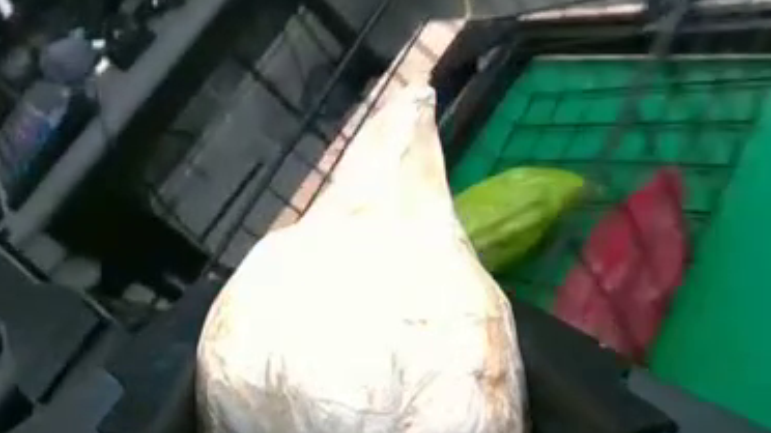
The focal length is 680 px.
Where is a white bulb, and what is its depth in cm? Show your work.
Location: (361, 365)
Endpoints: (197, 358), (508, 305)
Size in pixels = √((508 - 197)² + (358 - 305)²) = 315 px
Actual size ≈ 3.9 cm
Distance = focal length × actual size / size in pixels = 680 × 3.9 / 315 = 8.4 cm
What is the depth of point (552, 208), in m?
0.36
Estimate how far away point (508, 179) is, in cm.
37.8
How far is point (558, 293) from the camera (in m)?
0.32
